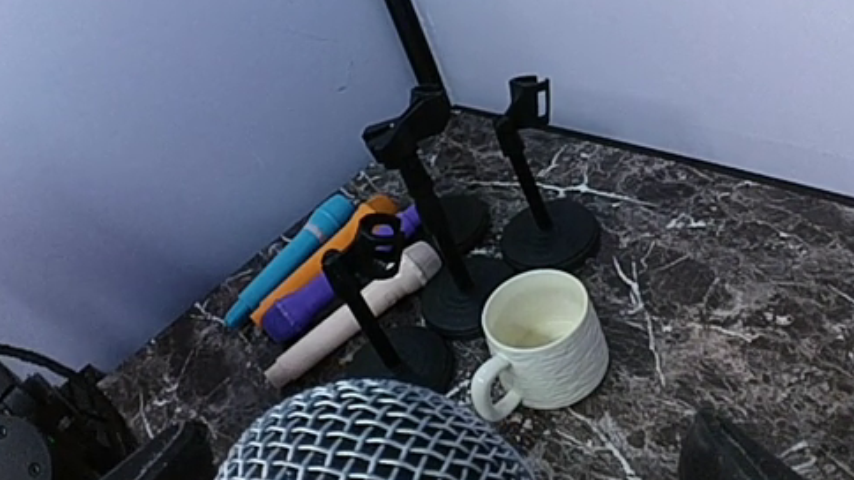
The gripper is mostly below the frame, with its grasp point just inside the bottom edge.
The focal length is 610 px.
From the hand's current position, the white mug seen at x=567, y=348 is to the right.
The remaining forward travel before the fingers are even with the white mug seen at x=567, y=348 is 279 mm.
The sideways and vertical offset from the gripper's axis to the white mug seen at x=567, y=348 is 92 mm right and 247 mm down.
